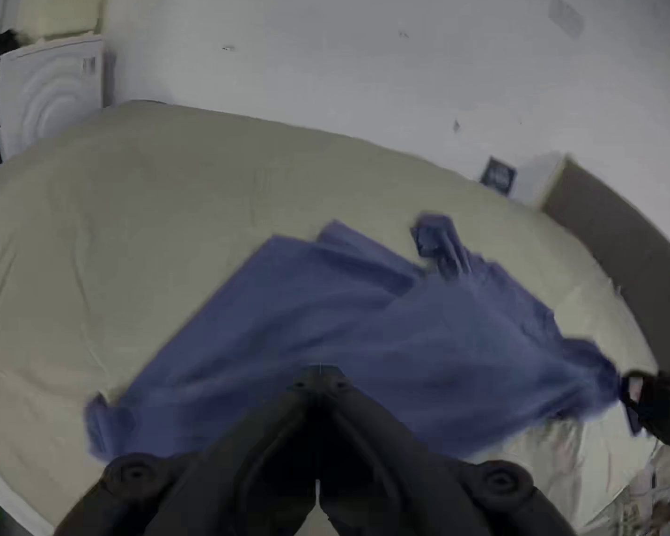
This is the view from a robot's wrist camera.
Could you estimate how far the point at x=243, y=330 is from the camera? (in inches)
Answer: 9.0 in
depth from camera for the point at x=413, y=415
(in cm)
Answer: 19.0 cm
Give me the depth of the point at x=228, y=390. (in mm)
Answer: 182 mm
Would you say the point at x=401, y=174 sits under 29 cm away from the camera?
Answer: no
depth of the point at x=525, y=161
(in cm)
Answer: 97.9 cm
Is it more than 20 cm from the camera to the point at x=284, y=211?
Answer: yes
